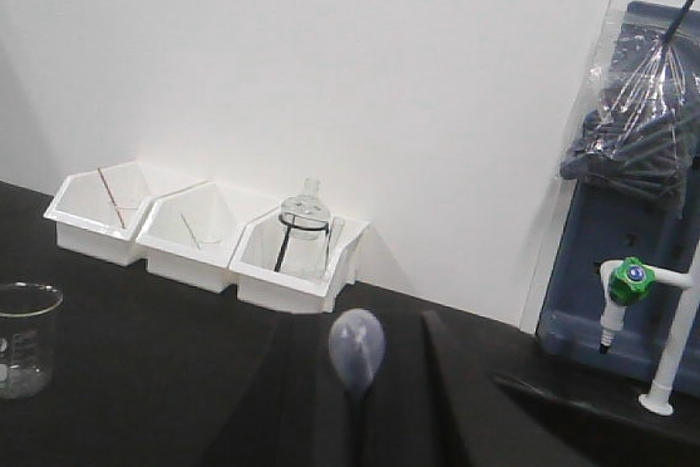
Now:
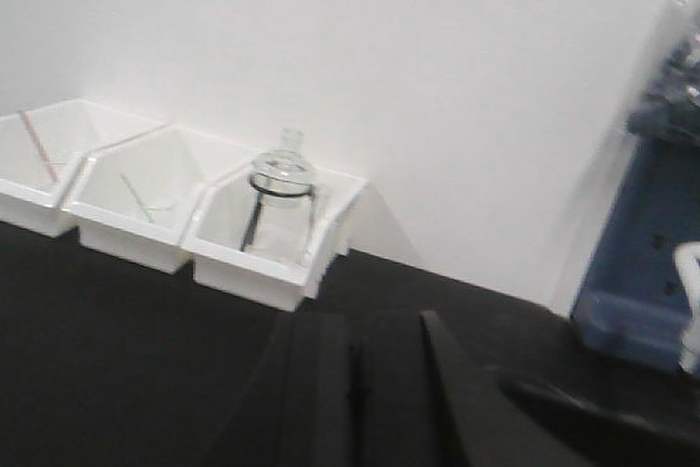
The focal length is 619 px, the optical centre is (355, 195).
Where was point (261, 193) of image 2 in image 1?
[289, 228]
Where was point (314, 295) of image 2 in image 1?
[330, 309]
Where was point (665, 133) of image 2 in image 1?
[587, 178]
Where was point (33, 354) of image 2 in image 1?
[126, 339]
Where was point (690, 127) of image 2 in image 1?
[609, 176]
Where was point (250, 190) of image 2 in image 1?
[280, 225]
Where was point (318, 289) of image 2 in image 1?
[333, 305]
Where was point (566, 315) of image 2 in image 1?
[532, 333]
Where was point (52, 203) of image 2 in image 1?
[127, 237]
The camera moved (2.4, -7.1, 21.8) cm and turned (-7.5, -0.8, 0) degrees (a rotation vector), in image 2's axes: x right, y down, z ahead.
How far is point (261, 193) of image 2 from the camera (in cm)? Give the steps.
Match in image 1: (289, 228)
Lens distortion: small
Corrected for the turn = (289, 228) rotated by (7.5, 0.8, 0) degrees = (298, 147)
Shift in y = 147 - 193 = -46 px
Pixels from centre = 147 - 195 = -48 px
Depth = (focal length * move down - pixels from centre * move ahead) / shift = (619 * (-7.1) - (-48) * 21.8) / (-46) = (-4394.9 - (-1046.4)) / (-46) = -3348.5 / (-46) = 72.8 cm
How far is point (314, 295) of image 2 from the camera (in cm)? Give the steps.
Match in image 1: (330, 309)
Lens distortion: small
Corrected for the turn = (330, 309) rotated by (7.5, 0.8, 0) degrees = (339, 227)
Shift in y = 227 - 295 = -68 px
Pixels from centre = 227 - 195 = 32 px
Depth = (focal length * move down - pixels from centre * move ahead) / shift = (619 * (-7.1) - 32 * 21.8) / (-68) = (-4394.9 - 697.6) / (-68) = -5092.5 / (-68) = 74.9 cm
